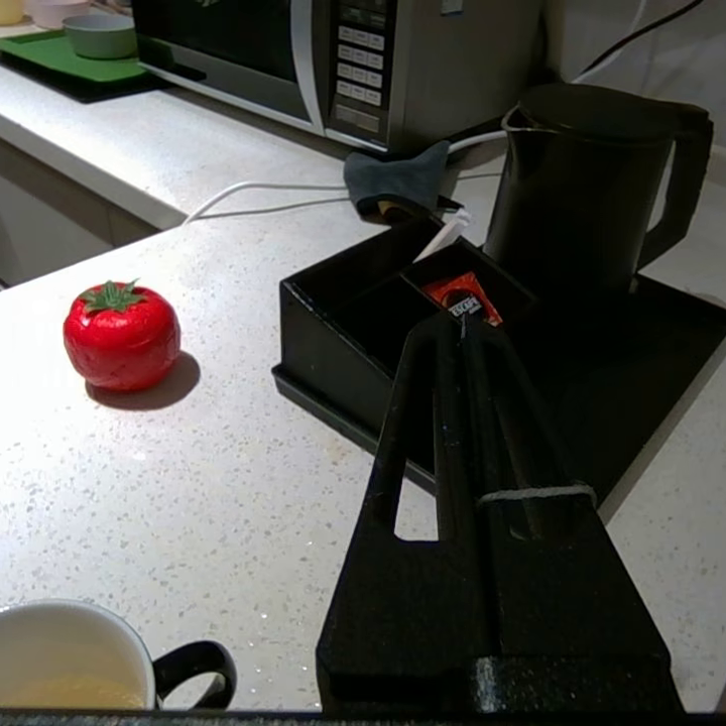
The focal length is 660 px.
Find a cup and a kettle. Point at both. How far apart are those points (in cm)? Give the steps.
Cup: pixel (47, 653), depth ≈ 24.2 cm
Kettle: pixel (594, 134), depth ≈ 44.6 cm
Gap in the image plane ≈ 37.3 cm
Depth gap = 44.6 - 24.2 = 20.4 cm
Distance = sqrt(gap in the image plane^2 + depth gap^2) = sqrt(37.3^2 + 20.4^2) = 42.5 cm
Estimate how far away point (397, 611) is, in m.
0.072
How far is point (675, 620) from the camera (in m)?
0.369
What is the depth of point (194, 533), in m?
0.385
